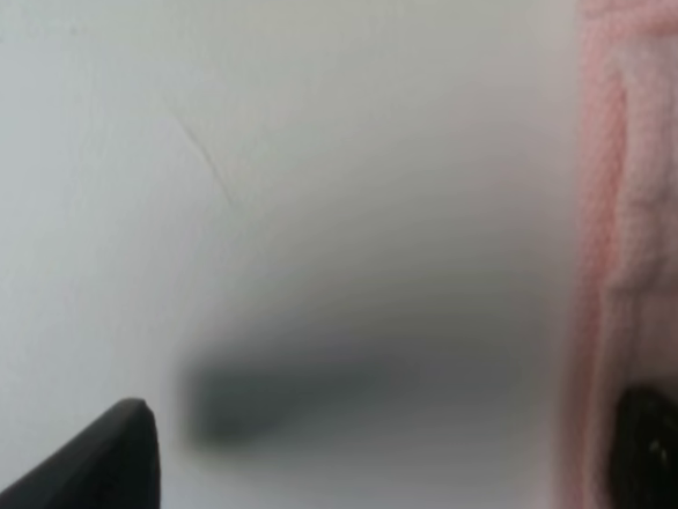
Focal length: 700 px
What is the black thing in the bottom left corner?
Probably a gripper finger.
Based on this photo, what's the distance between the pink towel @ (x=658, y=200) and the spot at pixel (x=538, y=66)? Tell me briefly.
0.027 m
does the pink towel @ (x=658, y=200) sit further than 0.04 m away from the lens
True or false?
true
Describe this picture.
A close, blurry view shows a pale surface with a soft dark shadow, a pink fabric along the right side, and black gripper tips at the lower corners.
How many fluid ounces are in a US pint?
There are 16 fluid ounces in a US pint.
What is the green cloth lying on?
The cloth is pink, on a pale surface.
